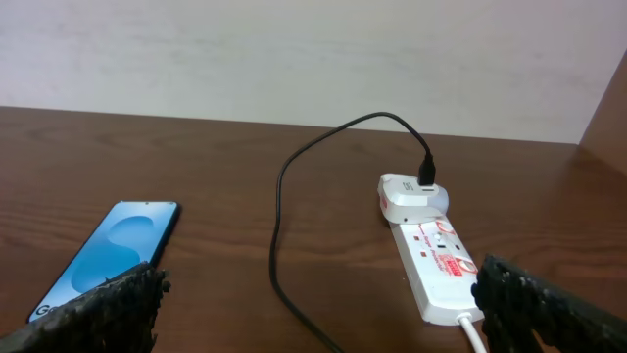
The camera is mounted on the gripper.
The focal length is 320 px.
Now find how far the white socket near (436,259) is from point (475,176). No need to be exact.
About 25cm.

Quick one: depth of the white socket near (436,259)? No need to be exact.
30cm, roughly.

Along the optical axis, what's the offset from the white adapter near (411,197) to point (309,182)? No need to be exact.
I'd say 12cm.

